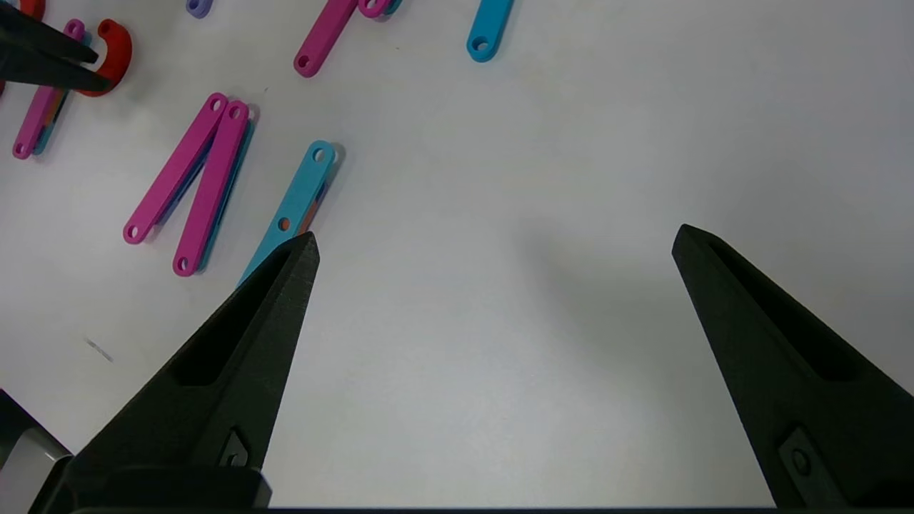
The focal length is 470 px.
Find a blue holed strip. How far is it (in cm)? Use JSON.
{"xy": [248, 130], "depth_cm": 33.4}
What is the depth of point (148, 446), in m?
0.064
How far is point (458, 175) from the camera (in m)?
0.281
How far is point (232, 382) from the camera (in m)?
0.076
